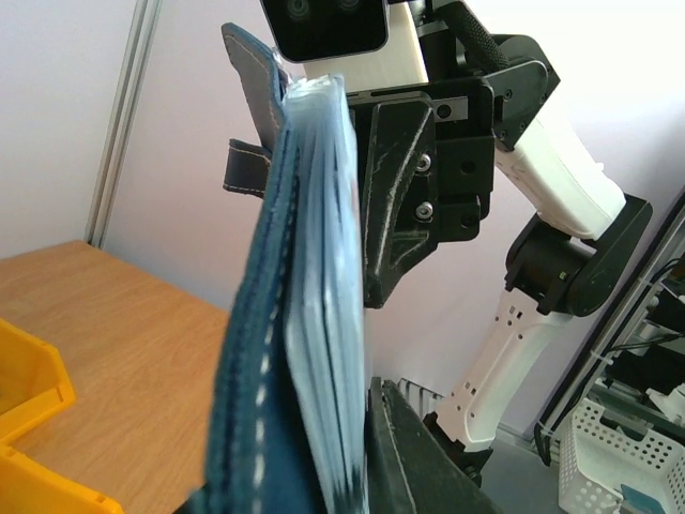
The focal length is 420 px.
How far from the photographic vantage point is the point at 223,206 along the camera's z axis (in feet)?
2.753

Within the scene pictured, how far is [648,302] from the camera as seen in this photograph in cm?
69.9

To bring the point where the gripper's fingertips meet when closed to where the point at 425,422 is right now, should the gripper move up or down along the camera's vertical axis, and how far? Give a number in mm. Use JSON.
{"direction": "down", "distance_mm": 180}

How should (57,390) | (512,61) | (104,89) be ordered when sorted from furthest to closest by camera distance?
(104,89) → (57,390) → (512,61)

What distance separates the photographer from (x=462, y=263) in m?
0.782

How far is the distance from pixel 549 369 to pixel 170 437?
66.4cm

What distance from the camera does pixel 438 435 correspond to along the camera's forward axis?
0.505m

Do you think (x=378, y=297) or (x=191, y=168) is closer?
(x=378, y=297)

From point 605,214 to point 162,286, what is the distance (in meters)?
0.757

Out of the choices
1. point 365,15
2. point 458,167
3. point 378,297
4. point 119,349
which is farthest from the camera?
point 119,349

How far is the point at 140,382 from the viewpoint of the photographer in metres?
0.584

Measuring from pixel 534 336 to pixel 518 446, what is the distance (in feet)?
1.542

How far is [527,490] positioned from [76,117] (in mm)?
1006

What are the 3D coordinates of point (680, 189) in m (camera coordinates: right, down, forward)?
(0.555, -0.105, 0.675)

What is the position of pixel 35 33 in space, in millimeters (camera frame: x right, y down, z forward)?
(-447, -324, 612)

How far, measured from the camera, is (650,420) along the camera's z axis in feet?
3.717

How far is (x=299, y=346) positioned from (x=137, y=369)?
2.082 ft

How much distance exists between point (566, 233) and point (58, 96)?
2.573 feet

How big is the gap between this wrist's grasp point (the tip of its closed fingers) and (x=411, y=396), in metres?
0.776

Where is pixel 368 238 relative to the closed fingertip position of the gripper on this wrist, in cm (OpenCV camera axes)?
(0.8, -3.9, 3.2)

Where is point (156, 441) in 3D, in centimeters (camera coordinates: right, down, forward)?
(-22.4, 23.0, 51.0)

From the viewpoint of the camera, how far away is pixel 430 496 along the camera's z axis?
0.052 meters

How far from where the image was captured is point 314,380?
0.205ft

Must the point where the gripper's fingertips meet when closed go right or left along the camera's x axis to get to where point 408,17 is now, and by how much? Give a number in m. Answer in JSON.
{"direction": "right", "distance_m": 0.026}

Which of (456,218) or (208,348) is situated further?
(208,348)

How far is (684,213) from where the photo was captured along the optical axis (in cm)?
65.8

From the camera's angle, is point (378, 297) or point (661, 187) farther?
point (661, 187)
